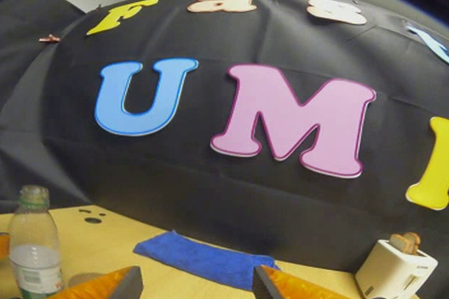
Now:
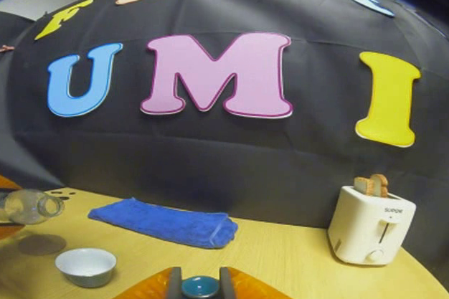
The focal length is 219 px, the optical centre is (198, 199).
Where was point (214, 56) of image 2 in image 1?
[300, 100]
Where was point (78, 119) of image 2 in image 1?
[130, 139]
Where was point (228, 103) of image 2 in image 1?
[305, 156]
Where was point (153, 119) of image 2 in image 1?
[220, 157]
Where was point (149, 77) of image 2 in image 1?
[226, 110]
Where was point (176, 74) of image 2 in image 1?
[258, 113]
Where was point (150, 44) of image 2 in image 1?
[233, 71]
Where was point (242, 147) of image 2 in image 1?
[304, 199]
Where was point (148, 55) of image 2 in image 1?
[227, 83]
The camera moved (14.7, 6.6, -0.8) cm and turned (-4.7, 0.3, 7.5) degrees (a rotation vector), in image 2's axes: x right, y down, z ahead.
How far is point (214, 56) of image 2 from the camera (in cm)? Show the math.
Same point in image 1: (300, 100)
Lens distortion: too large to triangulate
Estimated depth ≈ 39.7 cm
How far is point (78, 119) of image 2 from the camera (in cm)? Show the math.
Same point in image 1: (130, 139)
Lens distortion: too large to triangulate
Estimated depth ≈ 58.6 cm
